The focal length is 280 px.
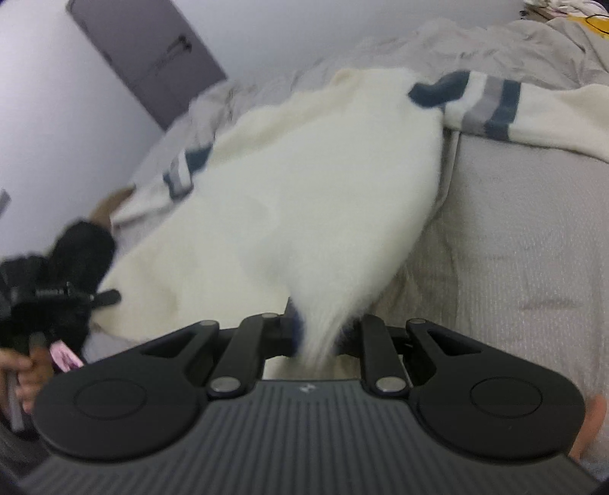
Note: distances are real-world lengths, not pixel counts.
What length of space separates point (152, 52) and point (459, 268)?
6.334ft

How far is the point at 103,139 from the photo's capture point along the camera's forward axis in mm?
1482

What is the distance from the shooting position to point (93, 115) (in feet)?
4.543

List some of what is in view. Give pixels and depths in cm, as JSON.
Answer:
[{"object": "striped sleeve", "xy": [487, 103], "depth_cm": 33.5}, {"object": "dark door", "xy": [152, 50], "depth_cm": 127.1}]

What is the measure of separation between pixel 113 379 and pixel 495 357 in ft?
0.312

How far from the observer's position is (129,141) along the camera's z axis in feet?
5.488

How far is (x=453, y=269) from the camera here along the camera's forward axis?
0.250 meters

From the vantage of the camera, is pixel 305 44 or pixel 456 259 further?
pixel 305 44

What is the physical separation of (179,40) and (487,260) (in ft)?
5.717

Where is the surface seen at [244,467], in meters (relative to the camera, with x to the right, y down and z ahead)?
(-0.011, 0.038, 0.035)

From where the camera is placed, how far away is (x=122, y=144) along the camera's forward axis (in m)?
1.620

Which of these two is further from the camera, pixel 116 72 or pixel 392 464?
pixel 116 72

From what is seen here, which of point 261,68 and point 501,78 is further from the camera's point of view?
point 261,68

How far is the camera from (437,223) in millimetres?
286

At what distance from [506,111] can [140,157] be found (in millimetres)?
2142

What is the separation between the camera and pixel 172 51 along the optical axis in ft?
4.190

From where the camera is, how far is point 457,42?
0.493 meters

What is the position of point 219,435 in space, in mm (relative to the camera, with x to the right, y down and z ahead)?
(-17, 37, 42)
